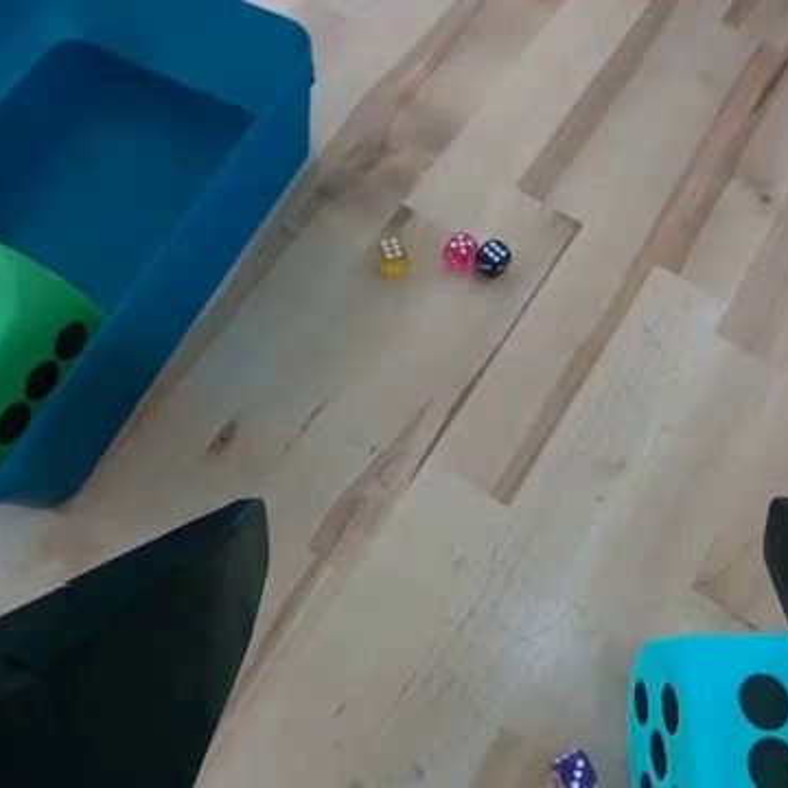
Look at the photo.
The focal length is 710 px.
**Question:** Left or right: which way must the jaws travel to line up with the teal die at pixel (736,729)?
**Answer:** Right

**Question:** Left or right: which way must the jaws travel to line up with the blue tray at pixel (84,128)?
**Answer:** Left

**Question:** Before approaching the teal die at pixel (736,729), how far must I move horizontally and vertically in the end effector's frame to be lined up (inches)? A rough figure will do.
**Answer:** Right: 3 in and down: 5 in

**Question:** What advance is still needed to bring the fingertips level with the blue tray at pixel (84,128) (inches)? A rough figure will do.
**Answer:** 12 in

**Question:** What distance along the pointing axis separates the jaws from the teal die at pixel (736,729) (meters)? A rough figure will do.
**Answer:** 0.08 m

